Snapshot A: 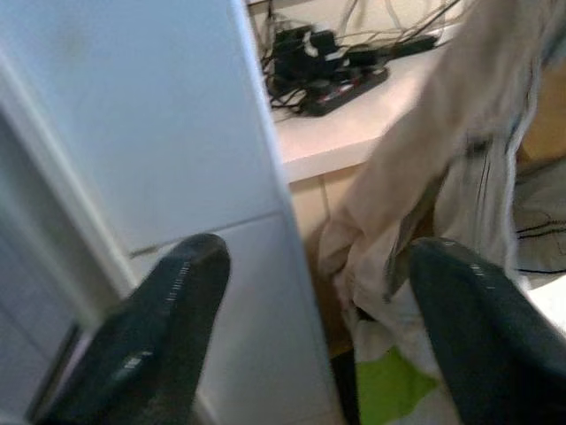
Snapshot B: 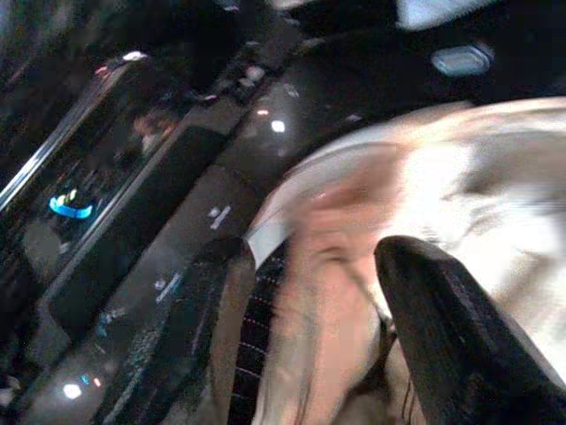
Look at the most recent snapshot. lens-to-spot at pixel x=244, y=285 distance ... 9 cm
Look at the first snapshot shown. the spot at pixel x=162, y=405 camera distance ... 6 cm
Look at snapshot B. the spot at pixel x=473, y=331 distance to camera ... 6 cm
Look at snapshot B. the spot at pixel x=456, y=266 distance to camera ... 7 cm
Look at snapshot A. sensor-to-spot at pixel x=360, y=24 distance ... 85 cm
